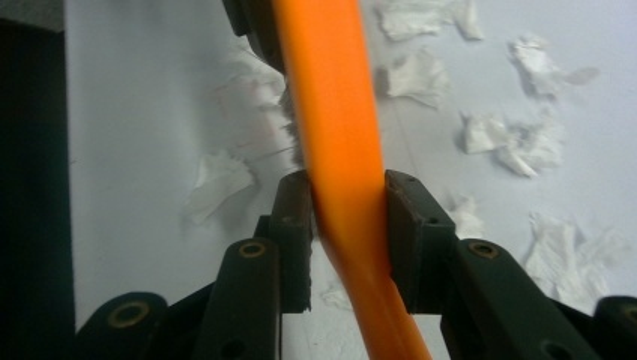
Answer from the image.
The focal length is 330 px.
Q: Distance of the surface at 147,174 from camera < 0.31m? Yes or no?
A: Yes
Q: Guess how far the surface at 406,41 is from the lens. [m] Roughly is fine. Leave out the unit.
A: 0.24
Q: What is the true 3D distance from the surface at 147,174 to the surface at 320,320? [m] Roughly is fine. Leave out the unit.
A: 0.13
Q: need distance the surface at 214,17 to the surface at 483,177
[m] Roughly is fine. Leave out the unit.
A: 0.21
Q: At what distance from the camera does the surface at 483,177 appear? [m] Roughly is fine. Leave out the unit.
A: 0.22
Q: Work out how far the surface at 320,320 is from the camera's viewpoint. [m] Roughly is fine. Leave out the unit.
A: 0.17
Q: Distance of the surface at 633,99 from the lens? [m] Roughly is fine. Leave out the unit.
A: 0.26
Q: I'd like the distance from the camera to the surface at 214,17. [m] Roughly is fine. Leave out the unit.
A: 0.22
